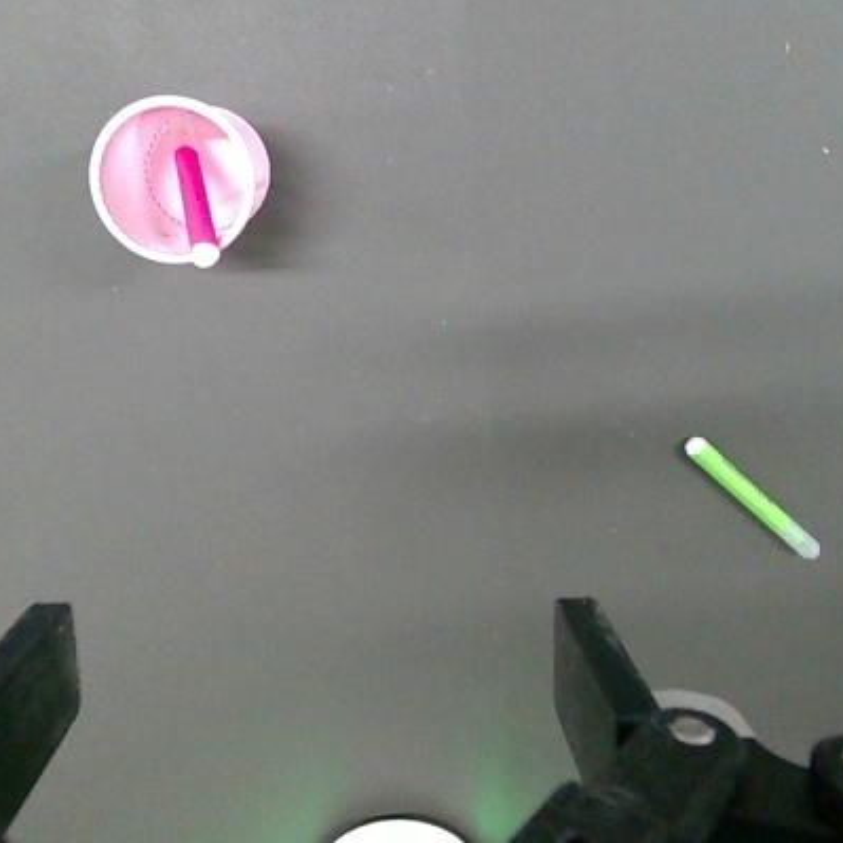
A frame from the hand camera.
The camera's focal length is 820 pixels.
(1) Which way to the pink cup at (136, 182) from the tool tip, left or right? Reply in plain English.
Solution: To center on the pink cup at (136, 182), the arm must translate left.
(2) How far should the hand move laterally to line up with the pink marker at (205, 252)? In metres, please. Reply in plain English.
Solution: Seen from the wrist camera, the pink marker at (205, 252) is offset from the fingertips by 0.08 m to the left.
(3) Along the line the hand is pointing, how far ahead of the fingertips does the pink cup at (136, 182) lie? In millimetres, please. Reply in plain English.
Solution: The fingertips would draw even with the pink cup at (136, 182) after a forward move of 357 mm.
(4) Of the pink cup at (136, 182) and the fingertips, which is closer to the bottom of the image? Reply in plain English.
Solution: The fingertips are closer to the bottom edge than the pink cup at (136, 182).
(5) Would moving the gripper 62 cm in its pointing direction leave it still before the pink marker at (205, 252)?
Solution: No.
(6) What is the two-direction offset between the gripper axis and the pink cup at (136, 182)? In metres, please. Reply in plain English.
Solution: To line the gripper up with the pink cup at (136, 182) in its own frame, it should move 0.14 m to the left and 0.13 m up.
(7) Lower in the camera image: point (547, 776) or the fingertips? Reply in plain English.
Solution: In the camera image, point (547, 776) appears lower than the fingertips.
